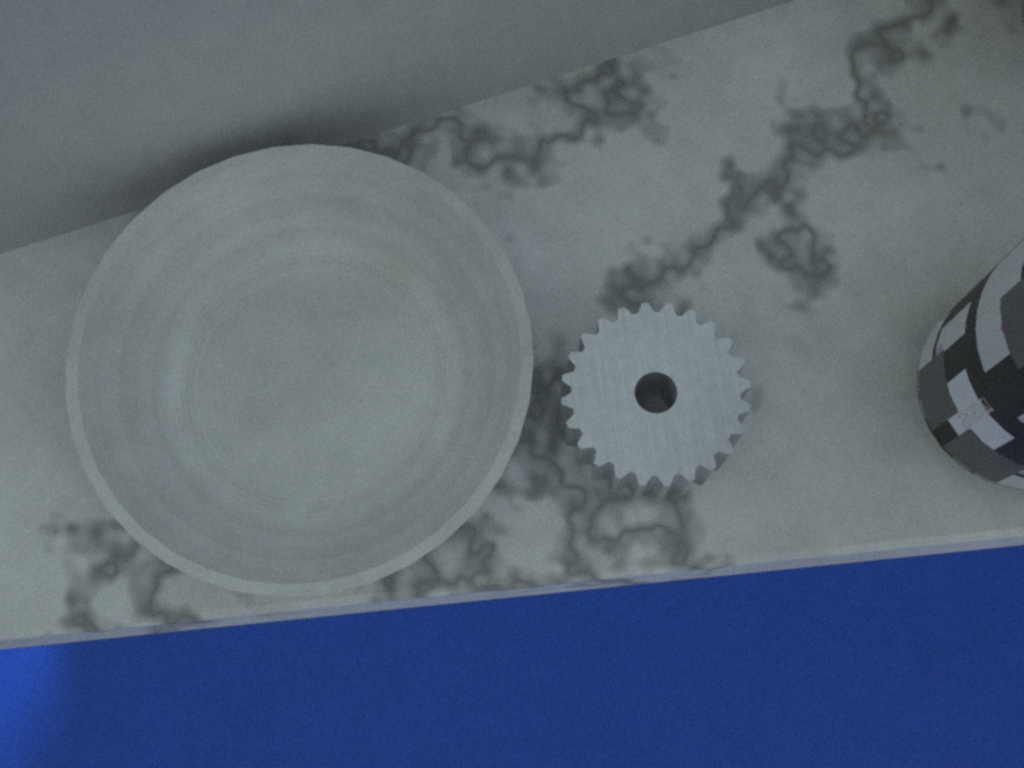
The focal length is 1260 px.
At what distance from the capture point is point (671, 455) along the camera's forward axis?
0.305 meters

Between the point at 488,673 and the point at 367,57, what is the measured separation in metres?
0.919

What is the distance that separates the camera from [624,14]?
33.5cm

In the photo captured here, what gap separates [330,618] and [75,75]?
3.107 ft

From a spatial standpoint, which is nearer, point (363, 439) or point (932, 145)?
point (363, 439)

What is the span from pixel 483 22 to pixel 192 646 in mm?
968

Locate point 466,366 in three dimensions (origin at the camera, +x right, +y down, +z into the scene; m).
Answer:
(-0.012, -0.005, 0.325)

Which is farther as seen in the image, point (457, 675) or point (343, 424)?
point (457, 675)

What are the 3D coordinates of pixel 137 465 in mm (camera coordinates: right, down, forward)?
(-94, 20, 314)

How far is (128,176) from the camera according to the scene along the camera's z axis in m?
0.329

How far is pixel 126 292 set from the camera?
0.322 m

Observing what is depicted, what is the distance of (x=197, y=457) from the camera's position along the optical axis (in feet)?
1.063

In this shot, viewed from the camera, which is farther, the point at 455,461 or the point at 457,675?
the point at 457,675

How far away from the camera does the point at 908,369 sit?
332 mm

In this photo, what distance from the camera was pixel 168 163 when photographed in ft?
1.082

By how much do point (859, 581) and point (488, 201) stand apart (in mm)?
924

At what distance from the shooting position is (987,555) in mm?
1179

